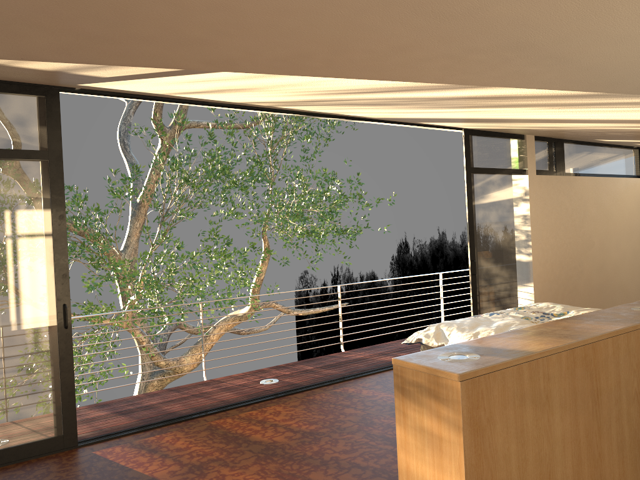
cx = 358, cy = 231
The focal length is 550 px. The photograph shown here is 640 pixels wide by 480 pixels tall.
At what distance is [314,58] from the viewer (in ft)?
8.33

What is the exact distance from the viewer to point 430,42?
7.56 feet

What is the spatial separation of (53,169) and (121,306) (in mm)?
9970

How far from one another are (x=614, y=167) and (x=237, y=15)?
7430mm

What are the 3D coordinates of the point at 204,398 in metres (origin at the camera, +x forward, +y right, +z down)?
(4.80, -1.34, 1.45)

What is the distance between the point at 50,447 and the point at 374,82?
126 inches

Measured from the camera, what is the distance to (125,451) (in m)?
3.70

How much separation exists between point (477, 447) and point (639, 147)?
27.2 ft

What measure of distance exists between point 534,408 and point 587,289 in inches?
246

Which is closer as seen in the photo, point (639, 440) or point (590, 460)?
point (590, 460)

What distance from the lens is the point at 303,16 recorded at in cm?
211

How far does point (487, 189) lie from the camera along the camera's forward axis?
6.42 meters

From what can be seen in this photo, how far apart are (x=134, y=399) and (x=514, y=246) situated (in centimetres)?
446

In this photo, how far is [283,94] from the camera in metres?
3.66

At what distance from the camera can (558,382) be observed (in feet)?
6.26

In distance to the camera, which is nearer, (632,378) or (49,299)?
(632,378)

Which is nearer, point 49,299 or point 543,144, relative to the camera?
point 49,299

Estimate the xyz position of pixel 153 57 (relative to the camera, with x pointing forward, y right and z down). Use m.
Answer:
(2.60, -0.96, -0.82)

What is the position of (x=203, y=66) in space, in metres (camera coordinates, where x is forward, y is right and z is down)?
(2.70, -0.76, -0.81)

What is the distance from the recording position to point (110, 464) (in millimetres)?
3507

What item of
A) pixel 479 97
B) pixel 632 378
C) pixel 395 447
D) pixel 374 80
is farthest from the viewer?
pixel 395 447

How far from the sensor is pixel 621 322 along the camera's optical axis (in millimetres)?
2303

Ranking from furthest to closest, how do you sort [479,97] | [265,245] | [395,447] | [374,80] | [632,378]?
[265,245]
[395,447]
[479,97]
[374,80]
[632,378]
